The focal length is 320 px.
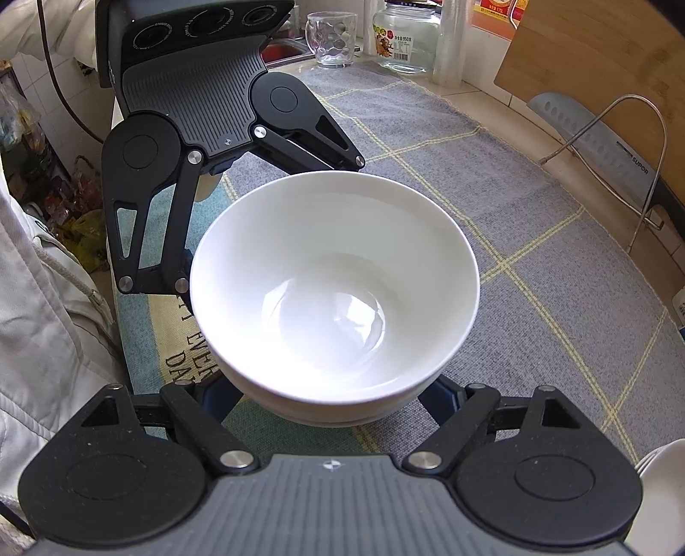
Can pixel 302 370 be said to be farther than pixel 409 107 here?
No

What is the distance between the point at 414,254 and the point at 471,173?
0.202 metres

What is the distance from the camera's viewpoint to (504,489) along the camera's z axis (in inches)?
1.73

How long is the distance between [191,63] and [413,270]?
155 mm

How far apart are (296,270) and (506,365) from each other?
14.5 centimetres

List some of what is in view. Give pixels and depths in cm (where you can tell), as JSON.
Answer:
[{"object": "jar", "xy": [407, 36], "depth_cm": 35.1}, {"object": "glass mug", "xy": [332, 38]}, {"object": "cleaver", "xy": [600, 141]}, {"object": "wooden board", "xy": [600, 56]}]

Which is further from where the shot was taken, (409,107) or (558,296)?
(409,107)

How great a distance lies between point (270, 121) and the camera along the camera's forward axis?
0.154 m

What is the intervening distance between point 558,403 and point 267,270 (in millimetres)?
123

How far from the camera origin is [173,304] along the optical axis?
0.211m

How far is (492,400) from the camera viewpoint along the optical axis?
0.081 m

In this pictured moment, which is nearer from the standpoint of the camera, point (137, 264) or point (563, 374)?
point (137, 264)

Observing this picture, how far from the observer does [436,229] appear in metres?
0.124

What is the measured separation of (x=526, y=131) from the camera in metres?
0.334

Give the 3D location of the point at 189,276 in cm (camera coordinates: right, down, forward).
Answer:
(-6.8, -0.9, 14.1)

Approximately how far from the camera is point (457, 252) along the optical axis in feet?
0.382

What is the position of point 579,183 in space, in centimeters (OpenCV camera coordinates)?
(29.6, -13.3, 27.7)

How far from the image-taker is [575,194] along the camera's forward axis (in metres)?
0.265
